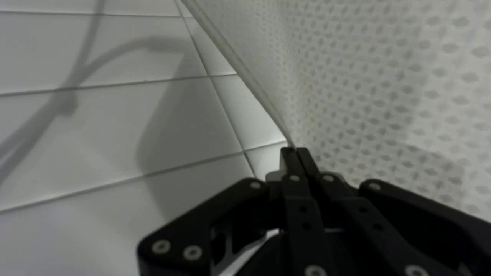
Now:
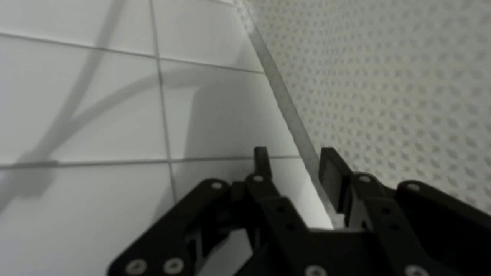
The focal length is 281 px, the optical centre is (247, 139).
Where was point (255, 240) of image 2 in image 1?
on the gripper
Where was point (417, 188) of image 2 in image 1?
on the gripper
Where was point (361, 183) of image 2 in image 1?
on the gripper
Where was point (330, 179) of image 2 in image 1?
on the gripper
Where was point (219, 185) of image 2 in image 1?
on the gripper
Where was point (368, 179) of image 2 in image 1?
on the gripper
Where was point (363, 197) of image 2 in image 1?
on the gripper
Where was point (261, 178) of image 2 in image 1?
on the gripper
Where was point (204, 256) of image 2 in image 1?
on the gripper
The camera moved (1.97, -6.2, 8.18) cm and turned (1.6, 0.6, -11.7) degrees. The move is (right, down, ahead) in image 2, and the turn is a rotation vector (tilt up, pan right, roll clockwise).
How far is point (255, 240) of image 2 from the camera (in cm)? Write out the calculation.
Match in image 1: it moves with the camera, so can't triangulate
Depth ~ 11.0 cm
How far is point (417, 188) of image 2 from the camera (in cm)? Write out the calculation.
Match in image 1: it moves with the camera, so can't triangulate
Depth ~ 11.9 cm
